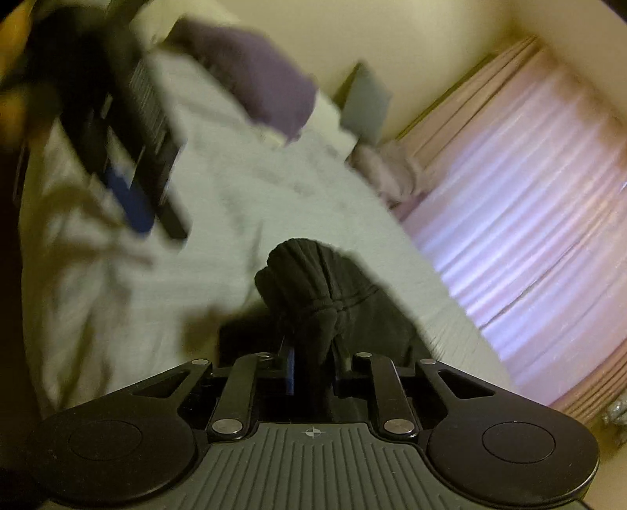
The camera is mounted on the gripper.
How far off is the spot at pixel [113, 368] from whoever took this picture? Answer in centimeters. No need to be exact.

Approx. 12 cm

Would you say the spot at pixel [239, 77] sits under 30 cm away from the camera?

No

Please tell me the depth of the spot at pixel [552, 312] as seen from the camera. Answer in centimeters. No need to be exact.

Approx. 147 cm

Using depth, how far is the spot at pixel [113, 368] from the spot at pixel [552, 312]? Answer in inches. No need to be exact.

Approx. 86 in

